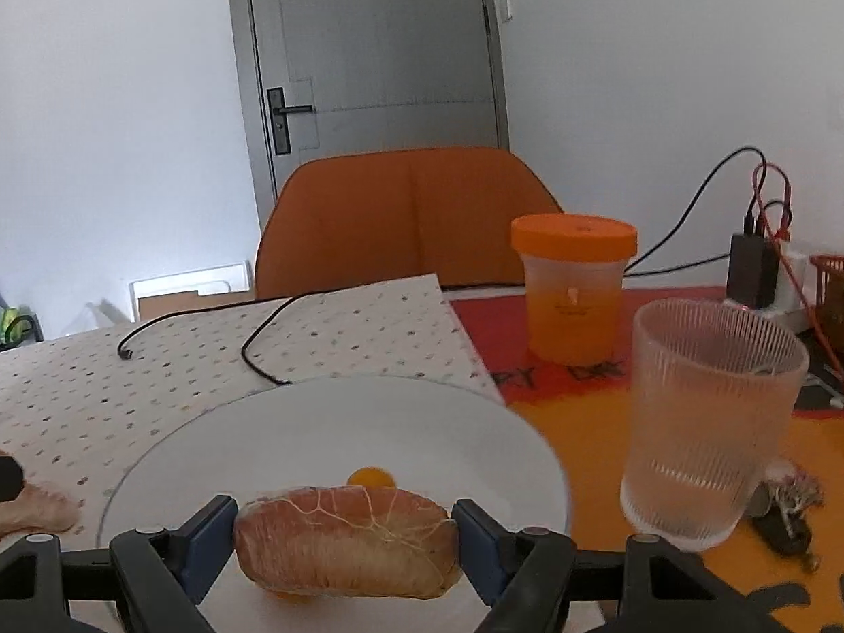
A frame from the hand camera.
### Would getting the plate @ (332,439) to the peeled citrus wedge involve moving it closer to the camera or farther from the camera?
closer

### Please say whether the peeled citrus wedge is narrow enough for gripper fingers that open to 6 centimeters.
yes

